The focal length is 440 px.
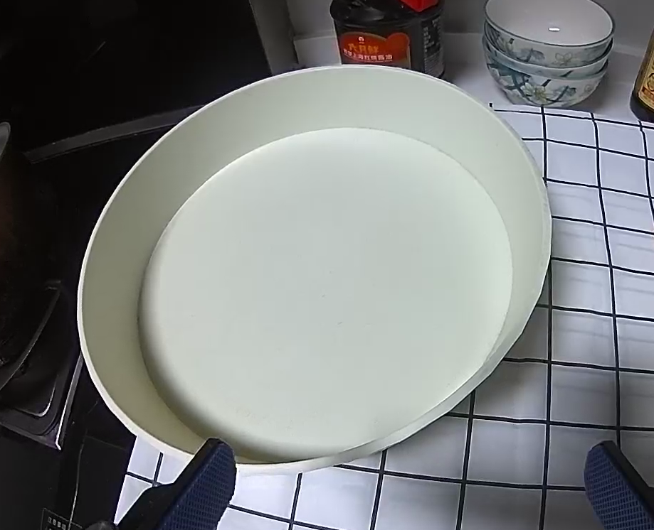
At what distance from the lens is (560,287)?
26.3 centimetres

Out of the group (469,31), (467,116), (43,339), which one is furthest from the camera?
(469,31)

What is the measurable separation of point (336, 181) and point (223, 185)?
95mm

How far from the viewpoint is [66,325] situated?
31.6cm

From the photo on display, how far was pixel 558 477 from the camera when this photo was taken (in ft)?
0.649

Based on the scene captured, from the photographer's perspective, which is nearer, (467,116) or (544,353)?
(544,353)

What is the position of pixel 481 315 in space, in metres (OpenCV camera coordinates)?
(0.090, 0.029, 0.242)

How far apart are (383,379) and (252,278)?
113mm

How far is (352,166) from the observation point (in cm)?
32.8

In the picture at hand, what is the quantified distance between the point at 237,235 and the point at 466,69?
0.298m

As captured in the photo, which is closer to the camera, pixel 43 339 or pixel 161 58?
pixel 43 339

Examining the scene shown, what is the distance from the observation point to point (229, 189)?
34.5 centimetres

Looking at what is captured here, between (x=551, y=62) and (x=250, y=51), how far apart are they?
0.914 ft

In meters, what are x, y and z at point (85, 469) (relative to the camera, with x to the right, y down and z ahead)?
(-0.192, 0.143, 0.269)

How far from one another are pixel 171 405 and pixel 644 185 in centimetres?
39.5

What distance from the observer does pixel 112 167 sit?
474 mm

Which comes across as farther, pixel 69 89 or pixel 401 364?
pixel 69 89

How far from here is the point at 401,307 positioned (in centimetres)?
25.6

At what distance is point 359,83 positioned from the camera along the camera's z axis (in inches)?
12.58

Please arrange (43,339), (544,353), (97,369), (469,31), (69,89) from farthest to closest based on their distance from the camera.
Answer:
1. (69,89)
2. (469,31)
3. (43,339)
4. (544,353)
5. (97,369)

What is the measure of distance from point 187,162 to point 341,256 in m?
0.157

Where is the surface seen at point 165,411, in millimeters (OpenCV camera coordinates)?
(-102, 85, 245)

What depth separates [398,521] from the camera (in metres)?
0.207
